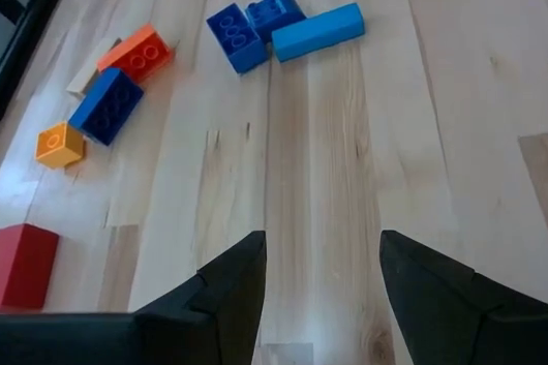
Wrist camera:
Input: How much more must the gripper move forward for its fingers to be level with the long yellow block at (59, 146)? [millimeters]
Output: The long yellow block at (59, 146): 195 mm.
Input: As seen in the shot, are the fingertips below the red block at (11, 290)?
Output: No.
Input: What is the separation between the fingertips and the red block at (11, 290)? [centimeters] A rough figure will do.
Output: 25 cm.
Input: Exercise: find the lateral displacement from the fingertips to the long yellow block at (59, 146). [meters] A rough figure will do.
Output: It's 0.22 m left.
